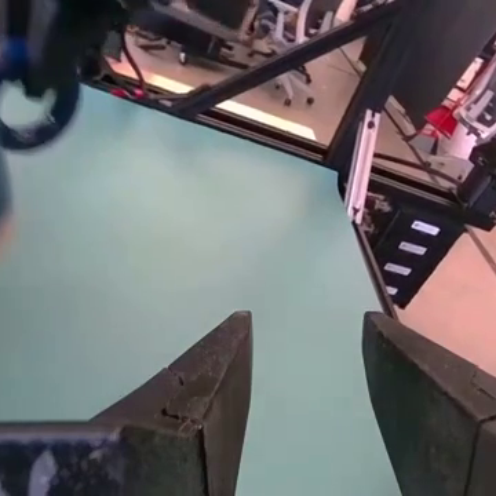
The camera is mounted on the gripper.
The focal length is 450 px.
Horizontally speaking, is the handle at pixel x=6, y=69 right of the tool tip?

No

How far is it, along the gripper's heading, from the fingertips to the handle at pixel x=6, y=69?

13.5 cm.

